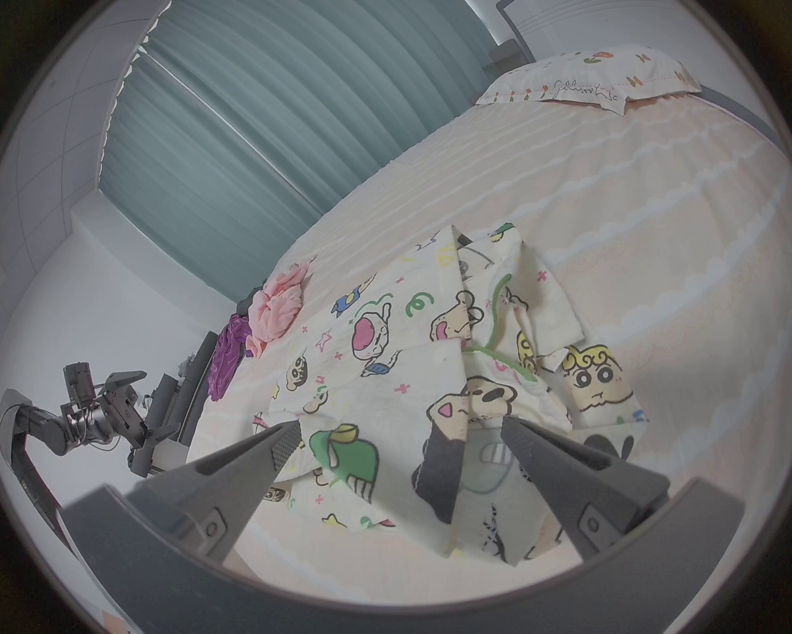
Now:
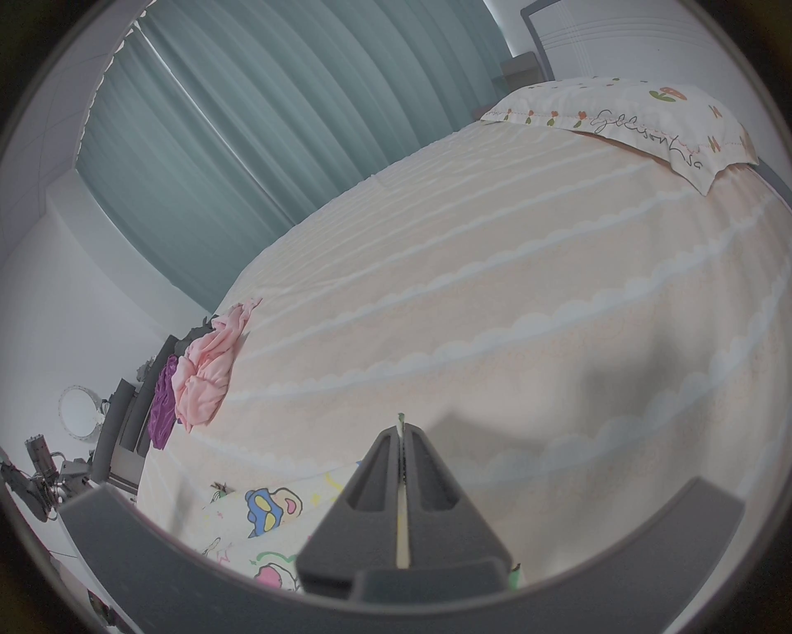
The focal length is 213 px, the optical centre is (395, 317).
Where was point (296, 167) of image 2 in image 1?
[320, 164]
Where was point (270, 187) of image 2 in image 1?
[298, 184]
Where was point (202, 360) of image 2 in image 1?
[277, 291]
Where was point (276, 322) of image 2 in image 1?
[341, 252]
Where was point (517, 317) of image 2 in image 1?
[495, 185]
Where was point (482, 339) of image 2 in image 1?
[479, 197]
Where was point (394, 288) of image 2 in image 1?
[429, 200]
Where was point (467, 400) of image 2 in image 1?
[475, 214]
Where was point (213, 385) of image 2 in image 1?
[292, 300]
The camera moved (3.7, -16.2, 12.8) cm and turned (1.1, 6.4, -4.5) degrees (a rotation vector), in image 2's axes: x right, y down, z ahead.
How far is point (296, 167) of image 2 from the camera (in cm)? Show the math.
Match in image 1: (320, 164)
Lens distortion: too large to triangulate
Estimated depth ≈ 105.4 cm
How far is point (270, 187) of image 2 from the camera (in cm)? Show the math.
Match in image 1: (298, 184)
Lens distortion: too large to triangulate
Estimated depth ≈ 112.2 cm
